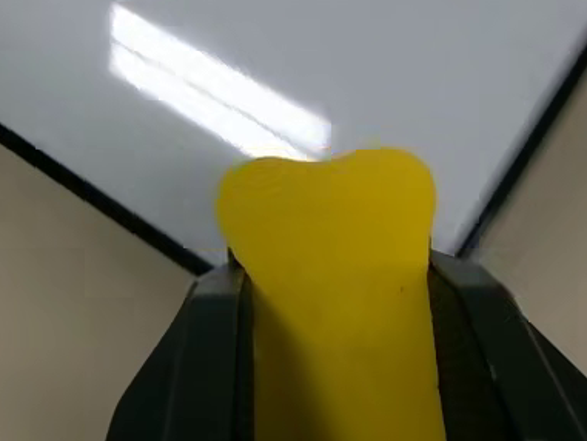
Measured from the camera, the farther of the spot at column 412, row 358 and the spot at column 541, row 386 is the spot at column 412, row 358.
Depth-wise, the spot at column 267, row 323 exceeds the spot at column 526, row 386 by 2.1 centimeters.
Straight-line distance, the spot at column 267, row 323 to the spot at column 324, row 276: 1.1 centimeters.
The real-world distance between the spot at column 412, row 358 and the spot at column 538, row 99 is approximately 8.8 centimeters.
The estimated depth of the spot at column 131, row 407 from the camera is 6.7 centimeters.
